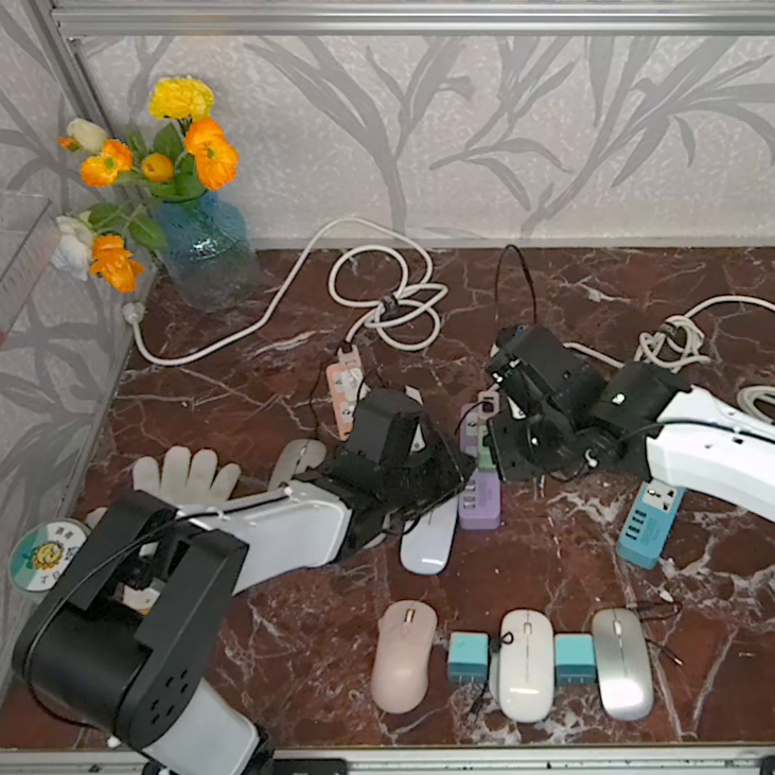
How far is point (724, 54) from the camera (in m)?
1.032
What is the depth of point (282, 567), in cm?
59.9
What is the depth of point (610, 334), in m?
1.123
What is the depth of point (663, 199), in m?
1.217
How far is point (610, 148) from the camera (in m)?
1.145
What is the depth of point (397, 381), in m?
1.078
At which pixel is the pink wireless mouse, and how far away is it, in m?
(406, 630), 0.828 m
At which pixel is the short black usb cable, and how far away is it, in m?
(663, 594), 0.884 m
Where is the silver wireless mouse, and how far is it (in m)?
(621, 645), 0.827 m
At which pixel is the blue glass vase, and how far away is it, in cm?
(212, 264), 108.5 cm
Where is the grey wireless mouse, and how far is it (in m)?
(297, 453), 0.975 m
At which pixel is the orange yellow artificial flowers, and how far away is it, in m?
(185, 153), 0.808 m
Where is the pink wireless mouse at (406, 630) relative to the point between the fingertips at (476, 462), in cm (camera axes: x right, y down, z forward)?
-7.2, 15.8, -10.2
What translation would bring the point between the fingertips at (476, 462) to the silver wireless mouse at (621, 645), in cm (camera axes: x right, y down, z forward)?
15.6, 17.3, -10.3
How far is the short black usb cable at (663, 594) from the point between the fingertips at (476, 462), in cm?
25.9
